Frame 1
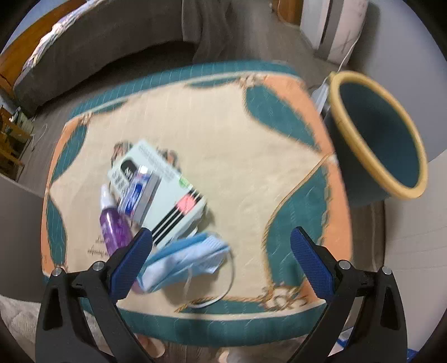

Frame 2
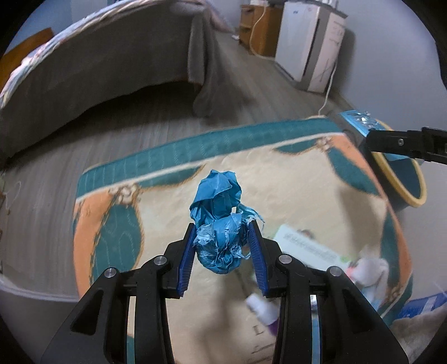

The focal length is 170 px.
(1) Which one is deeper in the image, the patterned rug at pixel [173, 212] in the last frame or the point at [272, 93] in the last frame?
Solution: The point at [272, 93] in the last frame is the more distant one.
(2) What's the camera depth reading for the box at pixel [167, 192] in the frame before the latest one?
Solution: I'd estimate 0.172 metres.
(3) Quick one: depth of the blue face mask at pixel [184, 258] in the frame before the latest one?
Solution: It's roughly 0.131 metres from the lens.
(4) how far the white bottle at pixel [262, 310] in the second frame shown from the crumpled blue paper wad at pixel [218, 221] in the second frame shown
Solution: Just about 0.109 metres.
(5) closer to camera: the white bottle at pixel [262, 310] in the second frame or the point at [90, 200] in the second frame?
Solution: the white bottle at pixel [262, 310] in the second frame
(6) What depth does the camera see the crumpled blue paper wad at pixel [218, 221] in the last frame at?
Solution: I'd estimate 0.111 metres.
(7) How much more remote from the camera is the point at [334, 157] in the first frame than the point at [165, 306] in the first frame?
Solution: by 0.041 metres
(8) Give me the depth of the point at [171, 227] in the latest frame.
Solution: I'd say 0.192 metres.
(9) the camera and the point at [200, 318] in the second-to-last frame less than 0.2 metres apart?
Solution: Yes.
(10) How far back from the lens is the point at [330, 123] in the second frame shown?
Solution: About 0.297 metres.
